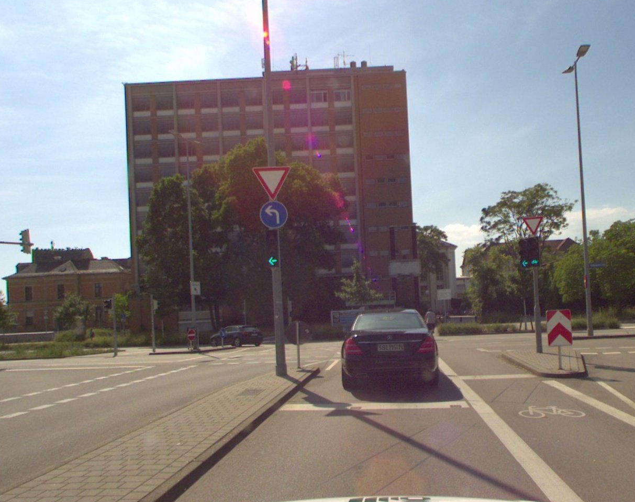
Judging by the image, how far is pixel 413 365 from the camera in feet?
27.4

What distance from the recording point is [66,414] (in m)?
8.75

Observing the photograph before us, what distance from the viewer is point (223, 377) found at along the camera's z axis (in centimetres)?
1247

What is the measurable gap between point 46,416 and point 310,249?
44005 mm

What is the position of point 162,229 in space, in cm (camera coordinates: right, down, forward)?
(-1421, -179, 5041)

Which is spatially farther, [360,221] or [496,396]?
[360,221]

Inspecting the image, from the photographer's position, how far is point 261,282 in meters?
49.8

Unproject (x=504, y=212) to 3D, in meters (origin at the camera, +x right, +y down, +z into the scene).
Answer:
(25.68, -5.17, 67.24)

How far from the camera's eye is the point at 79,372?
17501mm

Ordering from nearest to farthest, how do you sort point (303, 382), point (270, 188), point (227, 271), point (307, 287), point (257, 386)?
1. point (257, 386)
2. point (303, 382)
3. point (270, 188)
4. point (227, 271)
5. point (307, 287)

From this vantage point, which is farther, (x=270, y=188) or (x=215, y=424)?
(x=270, y=188)

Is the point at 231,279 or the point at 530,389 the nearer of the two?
the point at 530,389

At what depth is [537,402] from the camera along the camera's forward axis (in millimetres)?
7167

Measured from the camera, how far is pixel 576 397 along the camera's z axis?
292 inches

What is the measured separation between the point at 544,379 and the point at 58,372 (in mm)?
16004

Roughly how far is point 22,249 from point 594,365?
25.7m

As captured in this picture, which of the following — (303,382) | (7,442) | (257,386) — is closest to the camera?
(7,442)

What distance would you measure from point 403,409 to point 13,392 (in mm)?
10385

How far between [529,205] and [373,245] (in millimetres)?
24686

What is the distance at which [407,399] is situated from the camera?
8.06 m

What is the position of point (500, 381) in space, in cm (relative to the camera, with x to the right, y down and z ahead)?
(363, 253, 944)

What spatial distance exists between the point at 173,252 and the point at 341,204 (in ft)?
58.6

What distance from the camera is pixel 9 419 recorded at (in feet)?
28.6
